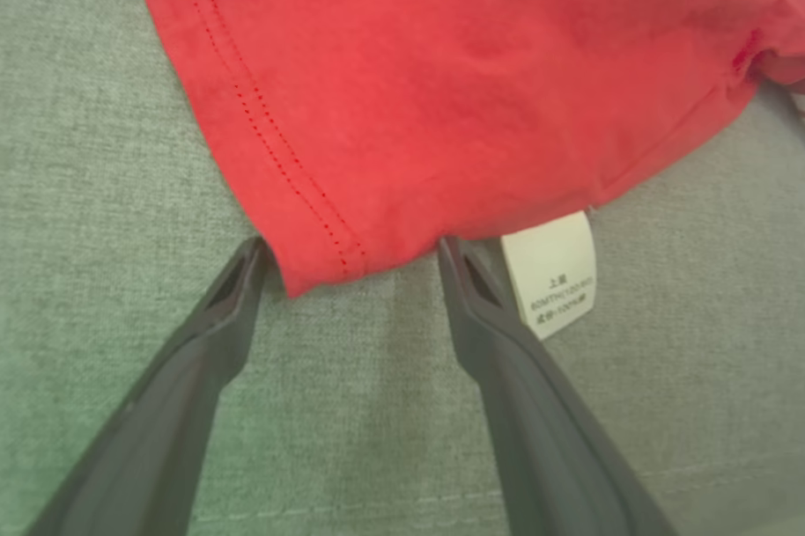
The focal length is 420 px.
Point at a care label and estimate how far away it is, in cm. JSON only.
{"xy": [548, 251], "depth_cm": 12.5}
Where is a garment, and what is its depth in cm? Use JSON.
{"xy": [458, 62], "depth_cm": 12.2}
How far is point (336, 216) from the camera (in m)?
0.109
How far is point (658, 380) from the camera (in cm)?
12.3
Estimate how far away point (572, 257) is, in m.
0.127
